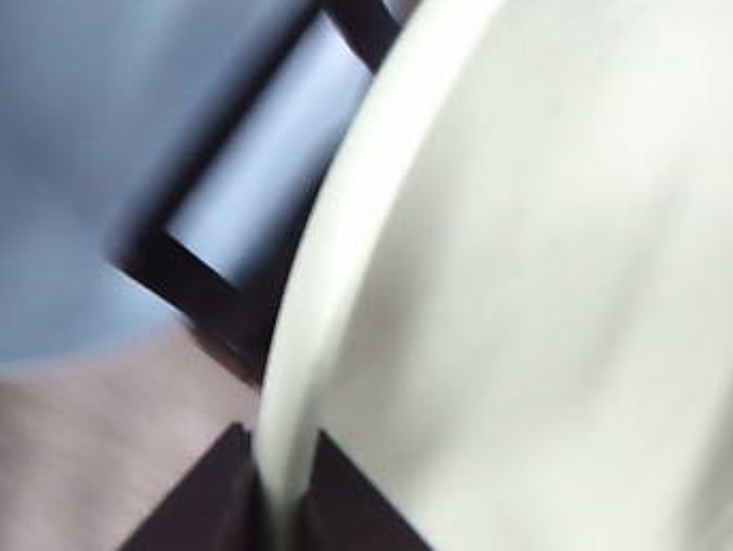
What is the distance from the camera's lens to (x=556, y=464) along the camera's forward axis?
172mm

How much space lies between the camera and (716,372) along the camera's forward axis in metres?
0.19

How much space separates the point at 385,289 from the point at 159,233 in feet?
0.44

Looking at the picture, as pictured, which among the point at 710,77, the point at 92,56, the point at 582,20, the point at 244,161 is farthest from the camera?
the point at 244,161

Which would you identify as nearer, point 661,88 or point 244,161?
point 661,88

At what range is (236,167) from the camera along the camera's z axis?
293 mm

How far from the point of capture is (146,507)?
303mm

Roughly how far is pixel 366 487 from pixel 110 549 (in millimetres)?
219

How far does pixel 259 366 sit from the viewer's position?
0.942 feet

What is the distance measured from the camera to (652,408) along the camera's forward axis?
7.12 inches

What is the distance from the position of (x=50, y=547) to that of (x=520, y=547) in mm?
189

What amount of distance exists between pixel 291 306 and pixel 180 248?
0.547ft

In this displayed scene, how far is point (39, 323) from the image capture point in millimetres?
259

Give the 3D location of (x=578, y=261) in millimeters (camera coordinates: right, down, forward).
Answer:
(33, -2, 157)

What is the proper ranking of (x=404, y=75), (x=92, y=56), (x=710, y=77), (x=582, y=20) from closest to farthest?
(x=404, y=75)
(x=582, y=20)
(x=710, y=77)
(x=92, y=56)

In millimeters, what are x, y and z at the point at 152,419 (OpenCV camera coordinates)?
(-69, 47, 310)

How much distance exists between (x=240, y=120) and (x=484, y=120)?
0.13 m

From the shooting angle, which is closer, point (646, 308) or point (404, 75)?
point (404, 75)

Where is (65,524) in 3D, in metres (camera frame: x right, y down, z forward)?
(-0.096, 0.079, 0.306)

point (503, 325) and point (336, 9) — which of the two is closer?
point (503, 325)

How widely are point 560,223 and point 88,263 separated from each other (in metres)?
0.16

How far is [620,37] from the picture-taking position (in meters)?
0.14

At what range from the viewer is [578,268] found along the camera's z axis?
0.517 feet
